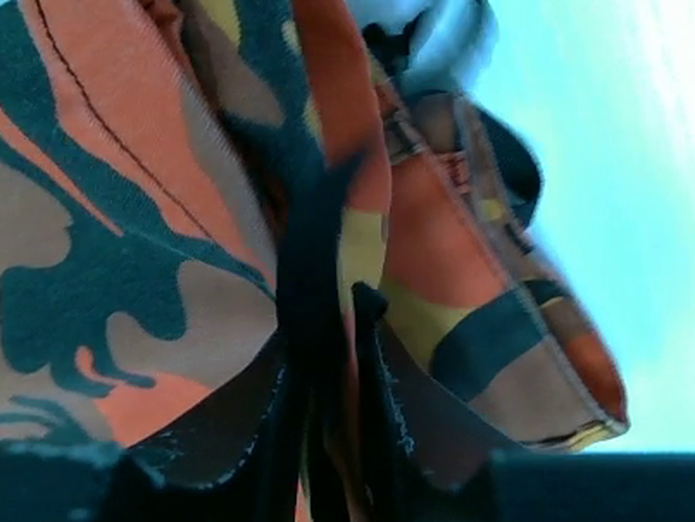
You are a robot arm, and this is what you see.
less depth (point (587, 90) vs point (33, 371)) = point (587, 90)
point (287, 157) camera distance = 5.8 inches
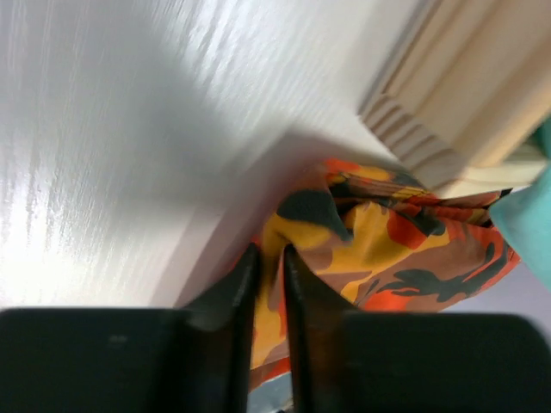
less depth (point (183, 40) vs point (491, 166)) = point (183, 40)
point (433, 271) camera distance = 9.8 inches
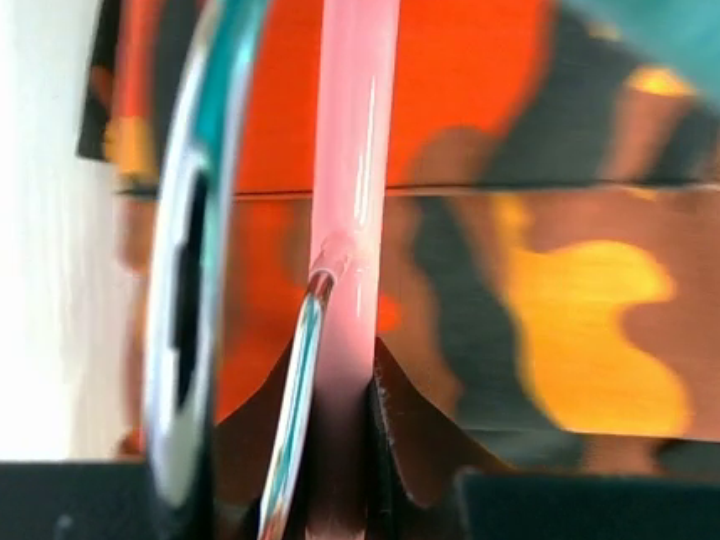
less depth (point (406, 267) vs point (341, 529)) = point (341, 529)
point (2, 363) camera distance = 7.9 inches
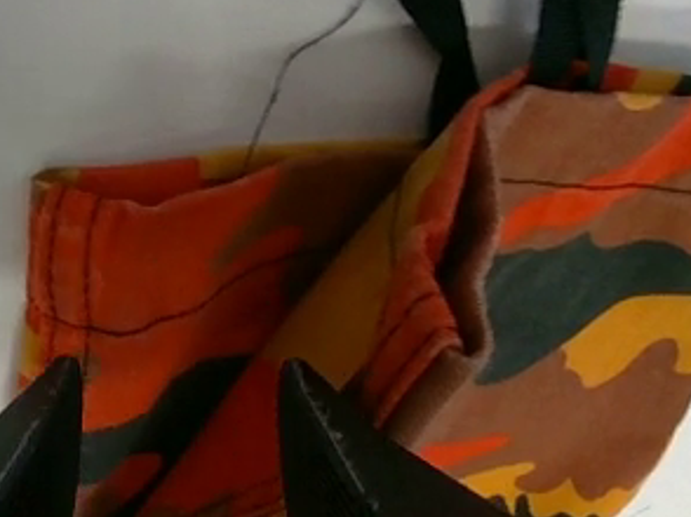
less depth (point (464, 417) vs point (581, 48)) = point (581, 48)
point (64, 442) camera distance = 4.6 inches
